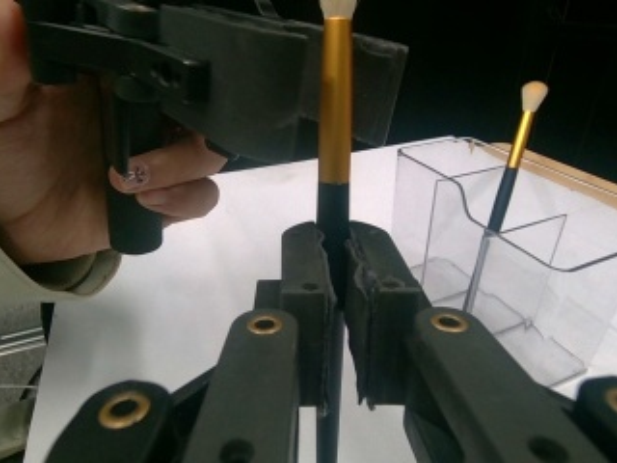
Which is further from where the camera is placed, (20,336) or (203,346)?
(20,336)

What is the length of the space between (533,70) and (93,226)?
57.71 inches

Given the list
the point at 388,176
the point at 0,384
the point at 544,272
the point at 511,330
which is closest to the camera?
the point at 544,272

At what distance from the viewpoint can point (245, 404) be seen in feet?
0.17

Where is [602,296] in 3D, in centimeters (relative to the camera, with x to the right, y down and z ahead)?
(14.2, 3.1, 20.5)

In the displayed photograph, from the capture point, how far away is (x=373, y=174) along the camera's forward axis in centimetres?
49.6

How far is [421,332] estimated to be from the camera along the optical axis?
6.5 cm

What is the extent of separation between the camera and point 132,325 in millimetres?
277

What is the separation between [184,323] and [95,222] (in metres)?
0.10

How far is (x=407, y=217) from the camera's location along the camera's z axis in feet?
0.90

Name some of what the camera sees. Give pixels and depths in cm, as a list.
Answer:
- organiser (600,240): 21.9 cm
- makeup brush (334,116): 8.7 cm

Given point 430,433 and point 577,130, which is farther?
point 577,130

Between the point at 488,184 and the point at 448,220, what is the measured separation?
0.169 ft

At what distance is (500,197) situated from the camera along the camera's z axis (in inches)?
10.01

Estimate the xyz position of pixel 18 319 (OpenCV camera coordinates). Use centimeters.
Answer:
(-87.6, 26.5, 123.2)

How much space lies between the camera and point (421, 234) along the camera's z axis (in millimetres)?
266

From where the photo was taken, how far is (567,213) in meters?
0.24

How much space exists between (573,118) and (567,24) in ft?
0.94
